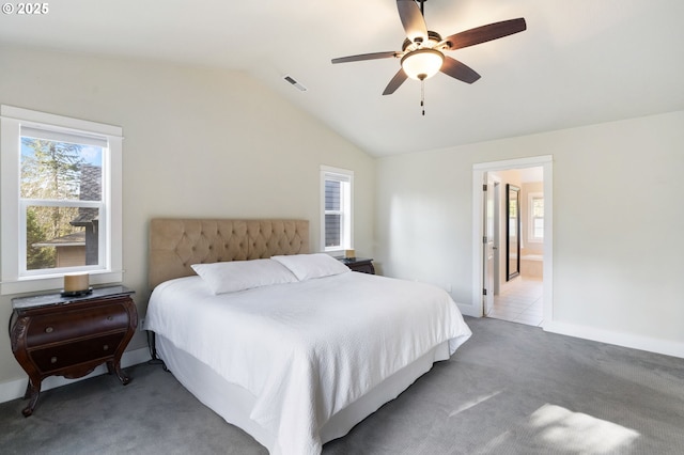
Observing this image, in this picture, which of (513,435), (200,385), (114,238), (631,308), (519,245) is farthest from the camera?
(519,245)

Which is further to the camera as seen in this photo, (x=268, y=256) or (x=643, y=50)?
(x=268, y=256)

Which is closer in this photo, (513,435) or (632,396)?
(513,435)

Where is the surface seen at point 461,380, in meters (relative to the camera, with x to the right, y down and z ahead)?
(1.03, 1.32, 2.78)

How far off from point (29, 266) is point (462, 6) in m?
4.01

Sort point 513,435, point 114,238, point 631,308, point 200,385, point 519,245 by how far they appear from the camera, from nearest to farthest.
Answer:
point 513,435
point 200,385
point 114,238
point 631,308
point 519,245

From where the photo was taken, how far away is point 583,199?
3.83m

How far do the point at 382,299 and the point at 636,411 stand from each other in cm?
198

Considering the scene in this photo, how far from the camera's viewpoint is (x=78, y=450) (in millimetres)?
1925

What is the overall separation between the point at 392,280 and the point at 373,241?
2.63m

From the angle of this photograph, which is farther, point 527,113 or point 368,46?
point 527,113

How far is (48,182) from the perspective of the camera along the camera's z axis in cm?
273

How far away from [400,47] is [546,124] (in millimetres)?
2163

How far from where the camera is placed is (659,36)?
2.53 metres

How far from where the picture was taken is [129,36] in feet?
8.44

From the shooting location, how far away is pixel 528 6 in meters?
2.43

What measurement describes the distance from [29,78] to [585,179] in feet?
18.2

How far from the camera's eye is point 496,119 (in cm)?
396

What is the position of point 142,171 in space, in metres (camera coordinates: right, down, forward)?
(-1.95, -0.55, 3.14)

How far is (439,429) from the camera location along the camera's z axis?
2.11 meters

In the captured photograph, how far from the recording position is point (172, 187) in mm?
3342

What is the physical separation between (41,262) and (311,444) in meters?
2.74

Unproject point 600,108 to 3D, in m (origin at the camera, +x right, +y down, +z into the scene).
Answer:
(2.77, -1.28, 3.46)
